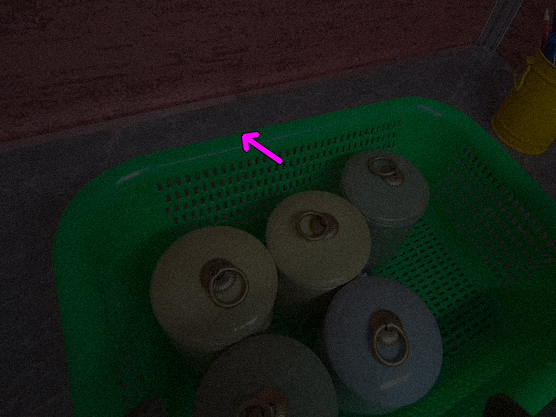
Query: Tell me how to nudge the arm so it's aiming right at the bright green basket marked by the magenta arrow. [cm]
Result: 7 centimeters left; 2 centimeters up
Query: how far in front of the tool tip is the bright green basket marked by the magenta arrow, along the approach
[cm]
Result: 22 centimeters
